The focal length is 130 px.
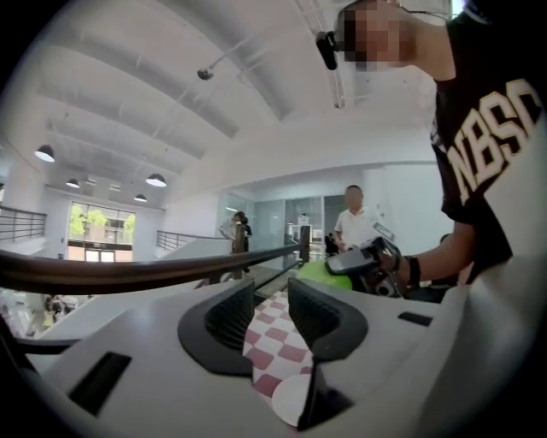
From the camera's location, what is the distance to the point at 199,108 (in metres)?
2.164

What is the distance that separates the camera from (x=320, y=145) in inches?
81.27

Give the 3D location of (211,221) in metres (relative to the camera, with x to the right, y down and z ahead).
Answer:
(-1.711, 0.109, 3.393)

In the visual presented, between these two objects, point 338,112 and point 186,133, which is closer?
point 338,112

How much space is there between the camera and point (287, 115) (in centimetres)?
245.5

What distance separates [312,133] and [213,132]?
259.4 centimetres

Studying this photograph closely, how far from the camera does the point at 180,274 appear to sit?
35.5 centimetres

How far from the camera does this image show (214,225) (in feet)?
10.867

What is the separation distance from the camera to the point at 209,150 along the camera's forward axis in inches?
147.22

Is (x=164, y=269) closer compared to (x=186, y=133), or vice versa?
(x=164, y=269)

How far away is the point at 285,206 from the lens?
15.121 feet

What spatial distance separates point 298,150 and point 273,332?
2565 mm

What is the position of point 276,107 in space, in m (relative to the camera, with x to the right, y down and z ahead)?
(0.070, -2.315, 2.213)

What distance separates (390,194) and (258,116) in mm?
3089

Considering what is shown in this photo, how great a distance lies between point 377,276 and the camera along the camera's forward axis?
5.98 inches

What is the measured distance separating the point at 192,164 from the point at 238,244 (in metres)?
3.814

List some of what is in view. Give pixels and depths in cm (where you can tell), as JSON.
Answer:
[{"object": "dish", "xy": [289, 400]}, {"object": "vegetable", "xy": [326, 276], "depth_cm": 15.8}]
